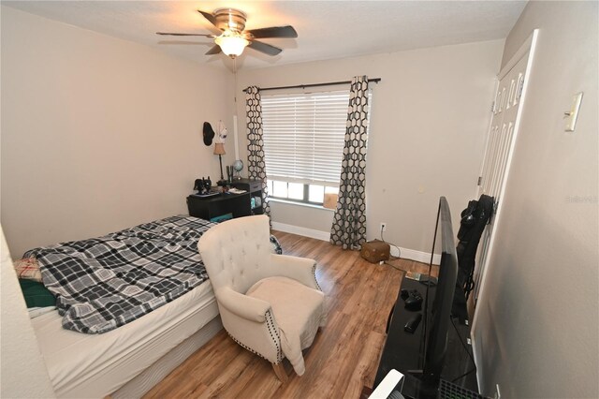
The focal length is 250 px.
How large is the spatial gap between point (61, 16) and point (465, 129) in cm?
395

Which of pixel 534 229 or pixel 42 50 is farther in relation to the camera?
pixel 42 50

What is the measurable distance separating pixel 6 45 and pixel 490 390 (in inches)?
161

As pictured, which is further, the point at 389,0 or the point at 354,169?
the point at 354,169

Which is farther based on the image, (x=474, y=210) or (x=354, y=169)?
(x=354, y=169)

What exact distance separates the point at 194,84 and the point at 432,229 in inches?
144

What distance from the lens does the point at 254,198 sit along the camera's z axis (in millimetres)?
4051

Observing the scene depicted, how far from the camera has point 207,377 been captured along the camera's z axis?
166 centimetres

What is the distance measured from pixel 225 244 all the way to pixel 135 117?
2.13m

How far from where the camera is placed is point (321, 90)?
3391 mm

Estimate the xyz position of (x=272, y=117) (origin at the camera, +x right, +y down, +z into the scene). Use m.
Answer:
(-0.41, -1.26, 3.88)

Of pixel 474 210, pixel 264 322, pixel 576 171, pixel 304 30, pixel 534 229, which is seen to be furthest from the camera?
pixel 304 30

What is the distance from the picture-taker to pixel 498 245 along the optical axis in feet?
5.43

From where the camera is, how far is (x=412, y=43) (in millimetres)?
2641

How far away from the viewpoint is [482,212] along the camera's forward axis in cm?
180

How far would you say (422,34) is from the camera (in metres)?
2.38

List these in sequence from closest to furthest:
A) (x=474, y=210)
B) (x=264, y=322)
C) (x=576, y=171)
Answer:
(x=576, y=171) → (x=264, y=322) → (x=474, y=210)

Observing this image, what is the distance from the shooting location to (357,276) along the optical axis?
9.46 ft

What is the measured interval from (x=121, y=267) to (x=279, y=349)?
56.8 inches

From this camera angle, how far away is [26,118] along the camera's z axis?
7.05 feet

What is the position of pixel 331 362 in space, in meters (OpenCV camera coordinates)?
(0.23, 1.16, 1.79)

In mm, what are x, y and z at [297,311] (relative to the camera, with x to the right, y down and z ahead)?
(-16, 759, 1707)

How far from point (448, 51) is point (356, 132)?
1.24 m
